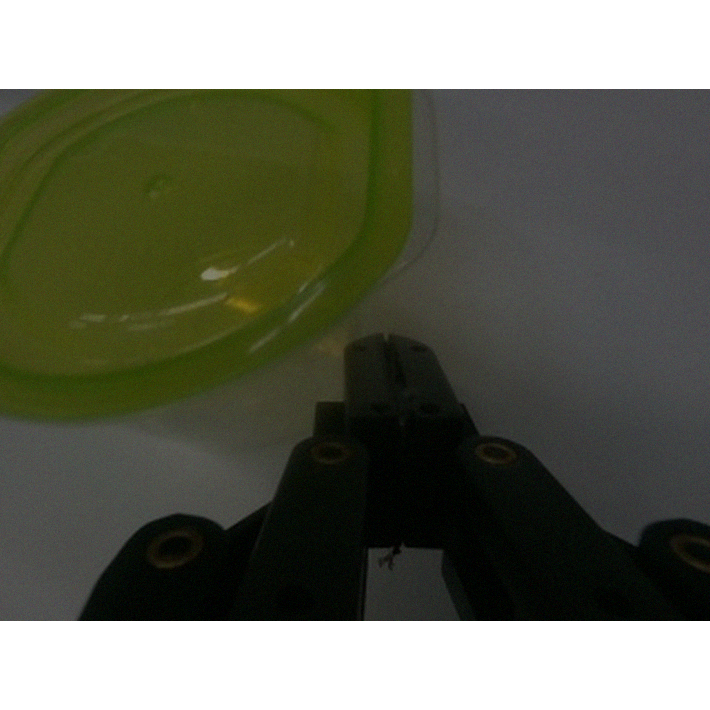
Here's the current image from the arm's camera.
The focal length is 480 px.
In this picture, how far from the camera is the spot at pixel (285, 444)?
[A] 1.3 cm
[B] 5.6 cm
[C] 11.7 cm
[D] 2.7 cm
C
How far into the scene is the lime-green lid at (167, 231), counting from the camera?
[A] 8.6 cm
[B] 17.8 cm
B
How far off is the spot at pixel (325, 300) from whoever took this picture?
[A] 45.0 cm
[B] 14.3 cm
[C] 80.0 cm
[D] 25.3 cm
B
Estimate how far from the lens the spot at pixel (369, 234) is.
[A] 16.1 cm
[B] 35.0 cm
A
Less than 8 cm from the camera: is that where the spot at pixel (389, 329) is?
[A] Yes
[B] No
B
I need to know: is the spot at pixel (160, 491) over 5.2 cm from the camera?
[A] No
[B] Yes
B
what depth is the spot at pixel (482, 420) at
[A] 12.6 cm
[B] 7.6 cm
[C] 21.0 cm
A
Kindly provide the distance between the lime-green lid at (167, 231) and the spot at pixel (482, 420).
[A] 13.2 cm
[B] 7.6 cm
A
